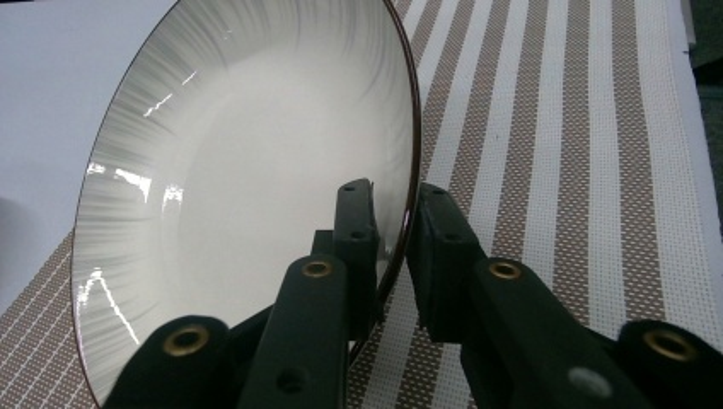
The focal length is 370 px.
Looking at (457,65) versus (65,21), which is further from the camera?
(65,21)

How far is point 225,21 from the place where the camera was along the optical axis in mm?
169

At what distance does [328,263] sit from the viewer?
0.073 m

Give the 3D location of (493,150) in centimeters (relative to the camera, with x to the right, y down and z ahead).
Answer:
(6.2, -2.5, 17.4)

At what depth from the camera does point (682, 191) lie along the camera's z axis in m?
0.143

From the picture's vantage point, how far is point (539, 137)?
6.79 inches

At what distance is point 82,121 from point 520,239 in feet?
1.044

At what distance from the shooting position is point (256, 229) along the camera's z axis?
0.162 metres

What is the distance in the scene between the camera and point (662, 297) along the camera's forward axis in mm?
124

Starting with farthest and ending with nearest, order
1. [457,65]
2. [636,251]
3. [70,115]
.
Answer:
1. [70,115]
2. [457,65]
3. [636,251]

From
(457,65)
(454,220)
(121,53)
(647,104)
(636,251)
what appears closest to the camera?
(454,220)

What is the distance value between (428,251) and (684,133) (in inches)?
6.09

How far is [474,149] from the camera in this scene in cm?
17.7

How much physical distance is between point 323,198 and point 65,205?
192 millimetres

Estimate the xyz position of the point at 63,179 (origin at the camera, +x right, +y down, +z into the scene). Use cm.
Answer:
(-19.8, -1.6, 24.5)

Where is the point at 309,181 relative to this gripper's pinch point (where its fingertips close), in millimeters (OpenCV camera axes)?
(-29, -16, 37)

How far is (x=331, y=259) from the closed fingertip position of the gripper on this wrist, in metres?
0.042

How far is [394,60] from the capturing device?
0.339 feet

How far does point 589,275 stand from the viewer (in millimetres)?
133

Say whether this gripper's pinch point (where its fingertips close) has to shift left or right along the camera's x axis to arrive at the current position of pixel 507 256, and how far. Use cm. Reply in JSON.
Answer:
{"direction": "right", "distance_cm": 4.8}

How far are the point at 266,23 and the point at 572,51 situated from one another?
16.1cm

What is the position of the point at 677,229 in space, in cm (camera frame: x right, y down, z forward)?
(11.7, 0.9, 13.6)

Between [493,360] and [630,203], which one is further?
[630,203]

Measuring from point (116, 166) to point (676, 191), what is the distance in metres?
0.248

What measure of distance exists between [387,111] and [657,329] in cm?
8.1

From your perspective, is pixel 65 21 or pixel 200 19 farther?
pixel 65 21

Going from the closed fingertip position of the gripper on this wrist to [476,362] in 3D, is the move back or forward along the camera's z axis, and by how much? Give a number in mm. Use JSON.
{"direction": "back", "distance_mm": 44}
